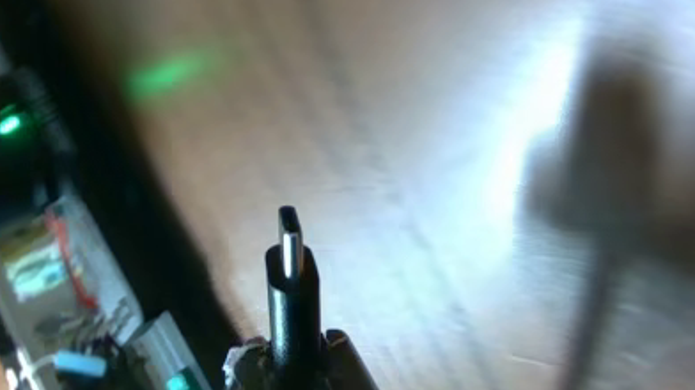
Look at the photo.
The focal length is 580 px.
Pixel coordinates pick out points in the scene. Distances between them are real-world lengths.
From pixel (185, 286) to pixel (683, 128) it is 19.7 cm.
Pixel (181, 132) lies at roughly 19.2 cm from the camera.
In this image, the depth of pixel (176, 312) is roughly 22.9 cm.
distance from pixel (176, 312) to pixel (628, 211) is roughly 18.4 cm
